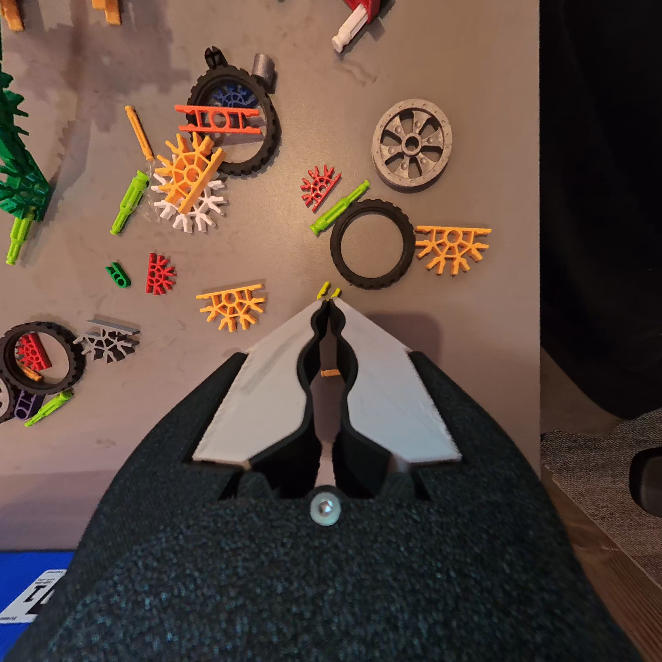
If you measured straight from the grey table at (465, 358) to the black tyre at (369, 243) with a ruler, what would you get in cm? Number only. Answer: 8.6
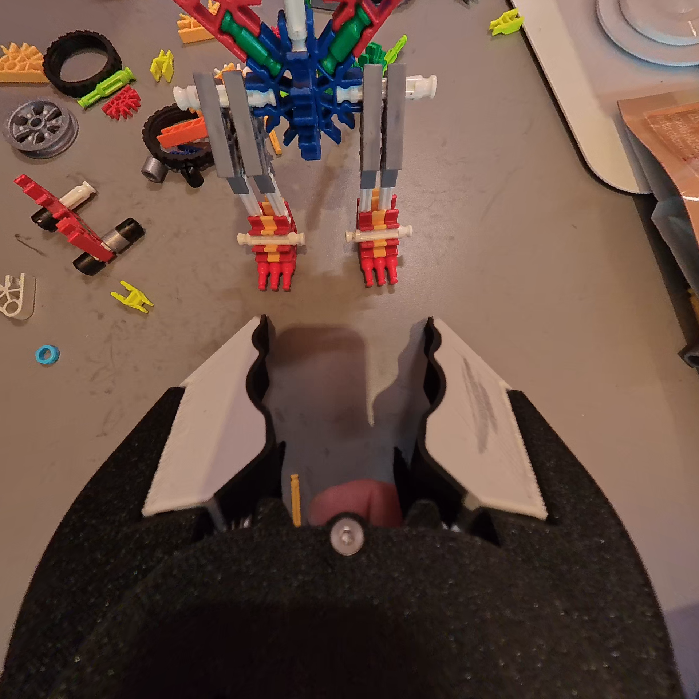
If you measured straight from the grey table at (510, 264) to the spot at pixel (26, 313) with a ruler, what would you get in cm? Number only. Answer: 25.7
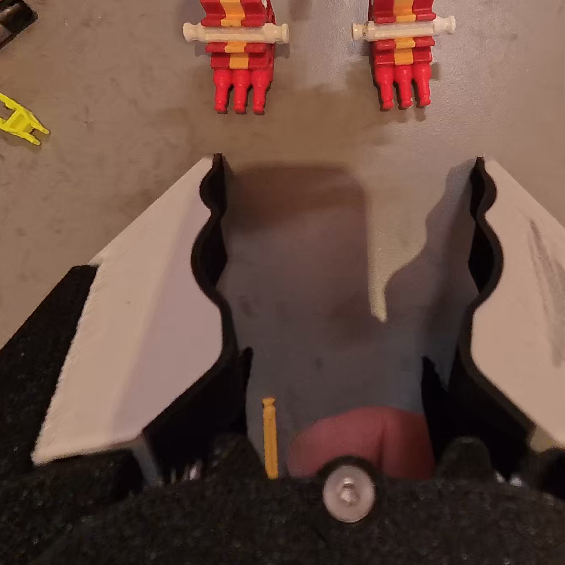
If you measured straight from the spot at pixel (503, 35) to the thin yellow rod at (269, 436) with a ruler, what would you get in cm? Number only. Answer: 15.4
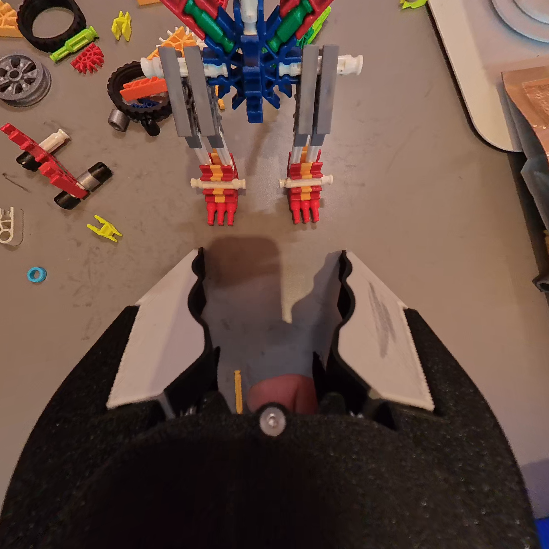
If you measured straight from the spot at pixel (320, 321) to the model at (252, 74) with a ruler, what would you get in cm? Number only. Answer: 12.5
